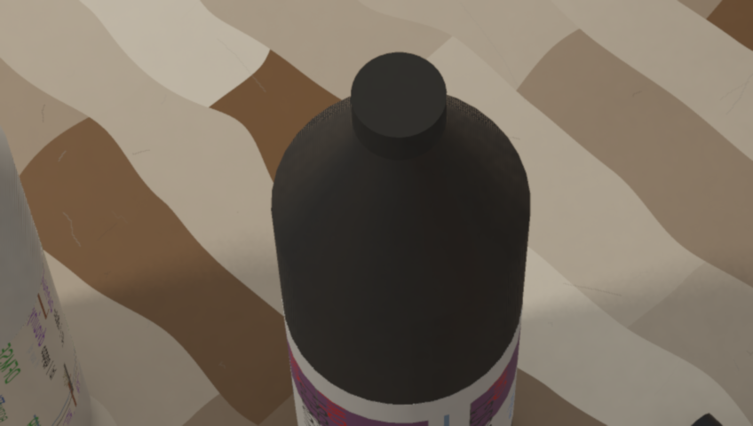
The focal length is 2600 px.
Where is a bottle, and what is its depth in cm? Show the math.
Location: (401, 256)
Edges: (274, 239), (527, 239)
Size in the image = 527 - 274 = 253 px
Physical size ≈ 8.5 cm
Depth = focal length * physical size / size in the image = 2600 * 8.5 / 253 = 87.4 cm
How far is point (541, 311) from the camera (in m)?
1.113
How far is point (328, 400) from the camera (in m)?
0.954
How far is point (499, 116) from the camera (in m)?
1.153
